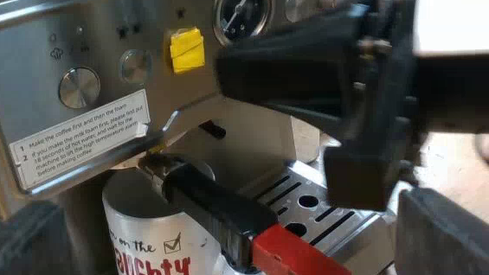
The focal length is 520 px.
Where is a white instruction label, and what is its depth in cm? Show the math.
Position in the image: (78, 139)
Endpoints: (18, 167), (148, 113)
Apparent size = √((148 - 18)² + (167 - 113)²) = 141 px
True size ≈ 6.8 cm
Depth = focal length · true size / apparent size = 520 · 6.8 / 141 = 25.1 cm
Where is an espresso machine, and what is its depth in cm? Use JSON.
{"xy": [38, 36], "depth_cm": 21.6}
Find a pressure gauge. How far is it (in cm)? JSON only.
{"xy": [243, 6], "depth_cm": 29.1}
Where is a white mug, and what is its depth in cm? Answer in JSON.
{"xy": [151, 252], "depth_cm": 35.7}
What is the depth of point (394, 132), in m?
0.18
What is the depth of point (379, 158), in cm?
16.7
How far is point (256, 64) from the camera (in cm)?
22.2
